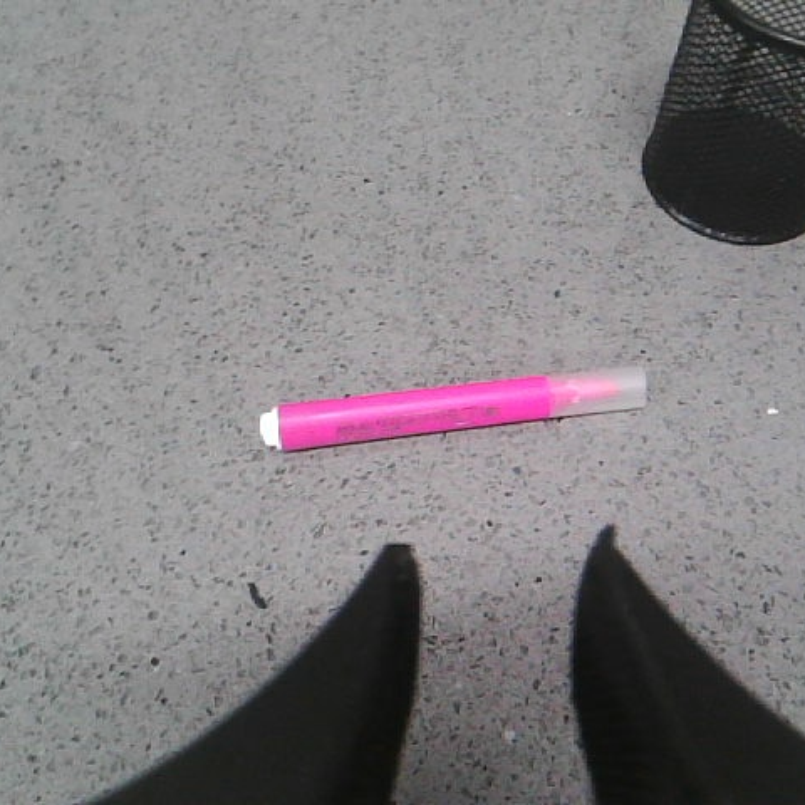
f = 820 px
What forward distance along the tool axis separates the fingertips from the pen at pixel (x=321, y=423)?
~15.4 cm.

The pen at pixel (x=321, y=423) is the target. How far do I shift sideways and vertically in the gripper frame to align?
Left 5.8 cm / down 4.1 cm.

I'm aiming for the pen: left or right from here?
Left.

